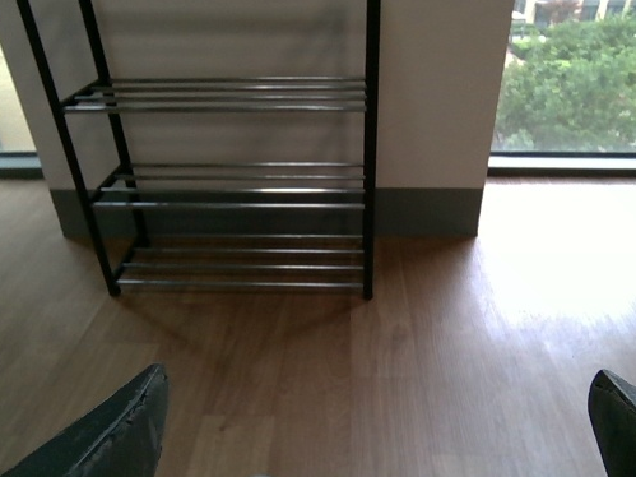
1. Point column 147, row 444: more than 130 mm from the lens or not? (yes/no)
no
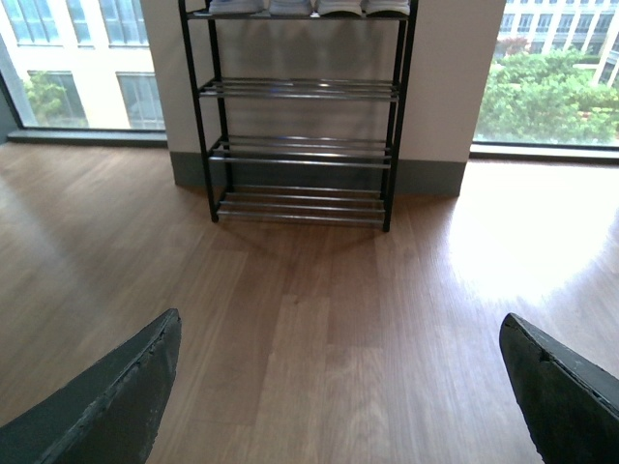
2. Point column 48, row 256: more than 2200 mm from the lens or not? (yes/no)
no
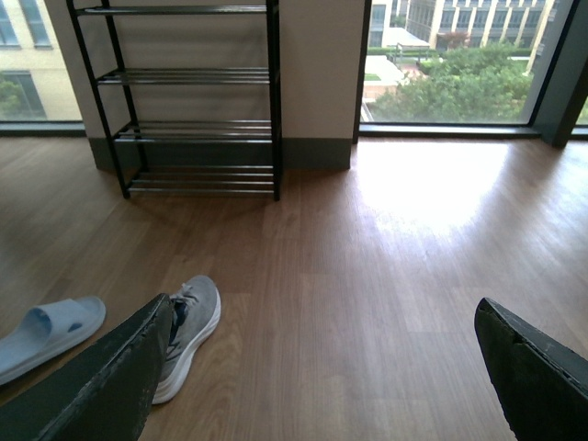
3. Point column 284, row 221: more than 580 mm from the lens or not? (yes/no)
yes
